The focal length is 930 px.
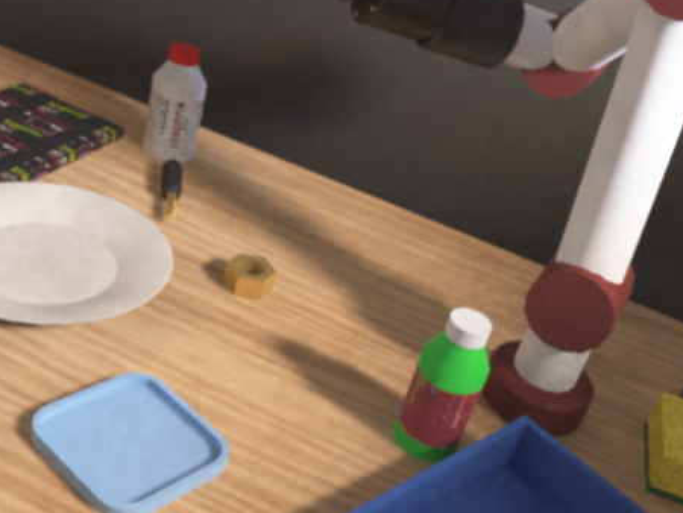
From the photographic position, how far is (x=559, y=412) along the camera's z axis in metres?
0.724

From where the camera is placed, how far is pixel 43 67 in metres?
1.101

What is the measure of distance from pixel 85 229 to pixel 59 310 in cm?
12.9

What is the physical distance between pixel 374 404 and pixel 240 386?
4.16 inches

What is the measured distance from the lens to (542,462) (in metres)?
0.673

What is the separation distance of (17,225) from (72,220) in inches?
1.82

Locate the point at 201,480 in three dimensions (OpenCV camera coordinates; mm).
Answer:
(-92, 147, 607)

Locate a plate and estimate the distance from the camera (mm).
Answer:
(38,252), 779 mm

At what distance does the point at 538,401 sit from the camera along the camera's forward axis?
0.723 m

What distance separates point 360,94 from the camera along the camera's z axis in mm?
1137

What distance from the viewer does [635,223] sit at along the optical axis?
0.664m

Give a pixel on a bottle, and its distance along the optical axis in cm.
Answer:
[175,105], 94.8 cm

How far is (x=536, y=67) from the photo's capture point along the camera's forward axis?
81.1 centimetres

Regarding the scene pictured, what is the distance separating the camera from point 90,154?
3.125ft

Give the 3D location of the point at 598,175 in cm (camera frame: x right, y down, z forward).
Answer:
(18.3, -5.8, 65.5)

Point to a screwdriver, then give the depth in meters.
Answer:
(172,185), 0.900 meters
